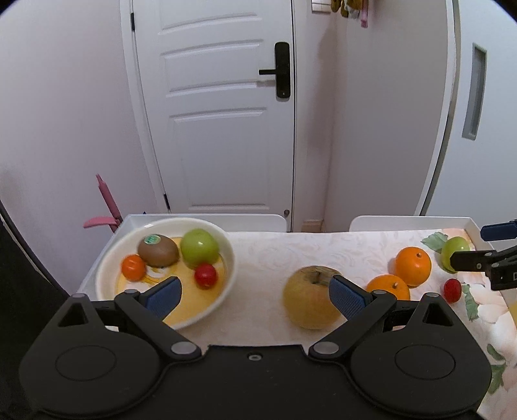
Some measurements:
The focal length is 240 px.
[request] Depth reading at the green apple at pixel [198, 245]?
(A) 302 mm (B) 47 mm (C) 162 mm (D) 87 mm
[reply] (A) 302 mm
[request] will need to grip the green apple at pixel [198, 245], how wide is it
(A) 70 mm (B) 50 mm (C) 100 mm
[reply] (B) 50 mm
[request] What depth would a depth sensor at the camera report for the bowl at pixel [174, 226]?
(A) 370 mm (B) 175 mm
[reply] (A) 370 mm
